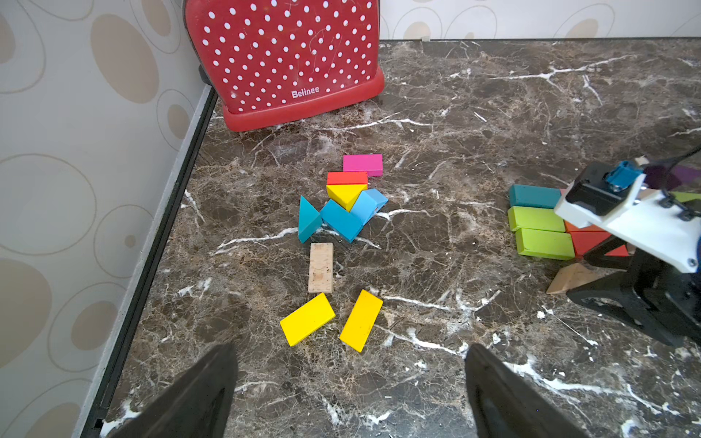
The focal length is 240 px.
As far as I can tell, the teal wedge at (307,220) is 324 mm from the camera.
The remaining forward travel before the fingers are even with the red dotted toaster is 328 mm.
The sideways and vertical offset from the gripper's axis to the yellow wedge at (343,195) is 6 mm to the left and 37 mm down.
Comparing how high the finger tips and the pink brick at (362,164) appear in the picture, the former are lower.
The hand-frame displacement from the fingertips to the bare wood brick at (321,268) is 33 mm to the left, 106 mm down and 191 mm forward.
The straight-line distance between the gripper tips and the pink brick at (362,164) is 305 mm.
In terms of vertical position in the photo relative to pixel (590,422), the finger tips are further up.
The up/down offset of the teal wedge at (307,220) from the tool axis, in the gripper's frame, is 60 mm down.
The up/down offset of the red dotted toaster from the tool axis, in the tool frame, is 122 mm up.
